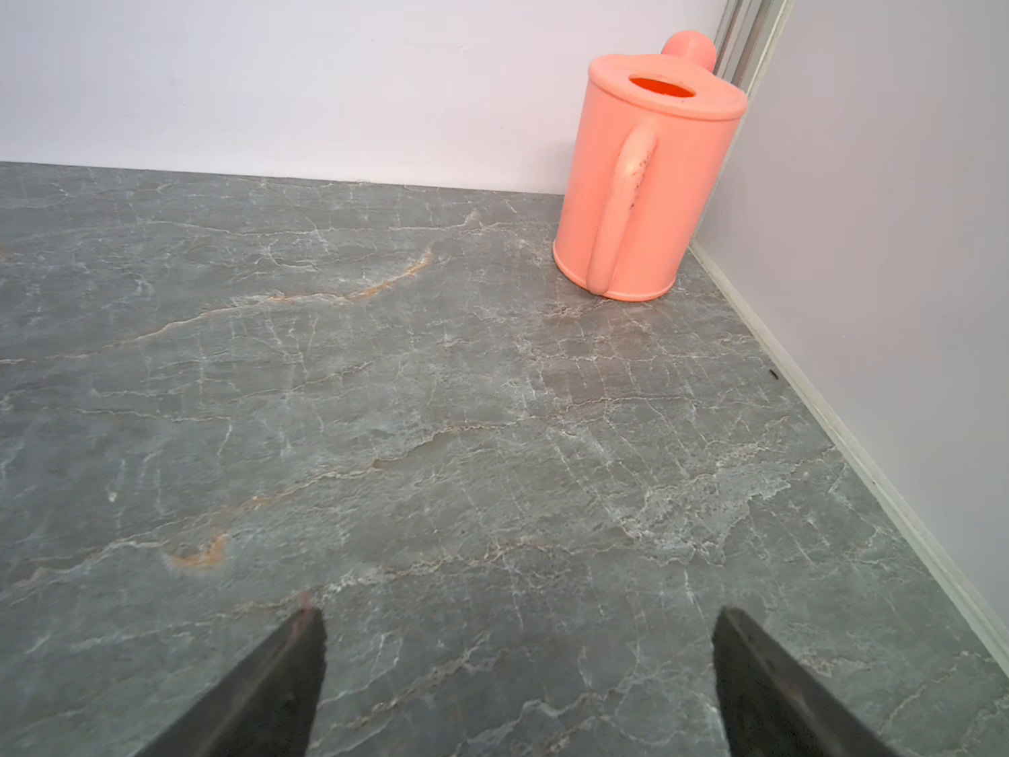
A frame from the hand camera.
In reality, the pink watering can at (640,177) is 0.087 m wide.
